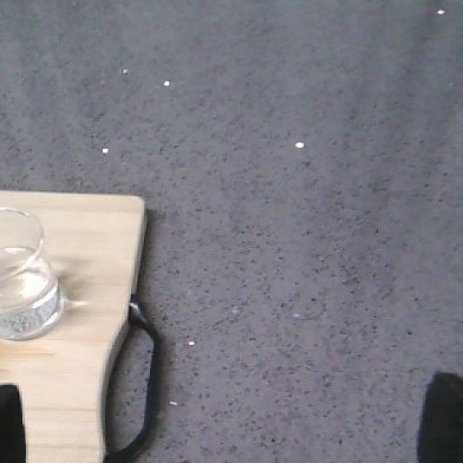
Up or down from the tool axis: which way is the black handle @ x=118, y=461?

down

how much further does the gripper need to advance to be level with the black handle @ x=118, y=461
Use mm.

139 millimeters

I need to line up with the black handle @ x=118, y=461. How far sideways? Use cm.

left: 5.4 centimeters

